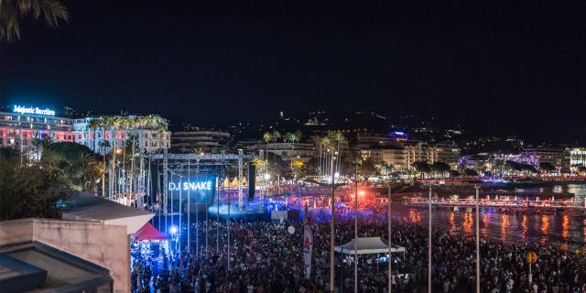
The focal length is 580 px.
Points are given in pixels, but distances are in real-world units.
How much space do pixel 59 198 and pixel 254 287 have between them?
30.0 ft

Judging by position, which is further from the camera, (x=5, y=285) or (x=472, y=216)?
(x=472, y=216)

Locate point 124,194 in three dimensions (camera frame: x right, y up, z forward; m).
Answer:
(-18.13, -5.19, 62.66)

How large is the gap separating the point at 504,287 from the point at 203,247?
16903 millimetres

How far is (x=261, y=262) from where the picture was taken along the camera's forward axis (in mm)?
26109

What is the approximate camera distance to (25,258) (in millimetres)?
8984

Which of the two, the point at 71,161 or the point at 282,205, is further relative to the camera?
the point at 71,161

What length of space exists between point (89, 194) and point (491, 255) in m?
22.9

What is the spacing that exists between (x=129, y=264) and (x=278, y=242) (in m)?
22.8

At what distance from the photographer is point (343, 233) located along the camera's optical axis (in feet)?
122

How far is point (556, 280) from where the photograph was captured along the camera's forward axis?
2433 cm

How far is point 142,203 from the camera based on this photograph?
46.2 m

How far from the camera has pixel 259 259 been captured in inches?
1057

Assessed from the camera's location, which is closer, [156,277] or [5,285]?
[5,285]

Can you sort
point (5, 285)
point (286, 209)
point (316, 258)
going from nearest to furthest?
point (5, 285)
point (316, 258)
point (286, 209)

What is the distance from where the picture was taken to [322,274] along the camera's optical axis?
23875mm

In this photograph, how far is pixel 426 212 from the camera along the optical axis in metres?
77.8

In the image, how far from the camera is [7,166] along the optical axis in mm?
11469

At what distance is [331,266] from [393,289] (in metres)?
8.87

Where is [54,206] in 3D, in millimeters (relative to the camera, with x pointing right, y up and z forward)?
(-5000, -1257, 12172)

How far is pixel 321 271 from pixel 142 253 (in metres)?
10.6

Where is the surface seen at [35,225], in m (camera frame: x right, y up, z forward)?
(-4.38, -1.35, 9.87)

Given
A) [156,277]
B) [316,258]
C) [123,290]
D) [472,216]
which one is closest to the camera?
[123,290]
